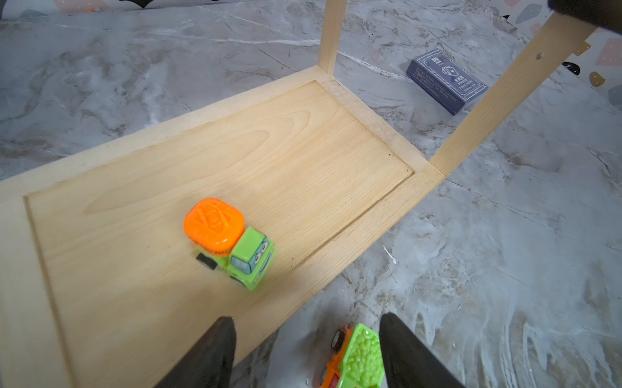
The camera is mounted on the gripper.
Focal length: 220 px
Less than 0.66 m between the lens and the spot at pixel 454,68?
Yes
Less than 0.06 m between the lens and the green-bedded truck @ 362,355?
No
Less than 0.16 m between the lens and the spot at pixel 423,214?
No
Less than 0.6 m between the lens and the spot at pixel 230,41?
Yes
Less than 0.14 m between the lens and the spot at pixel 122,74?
No
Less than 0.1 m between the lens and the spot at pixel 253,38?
No
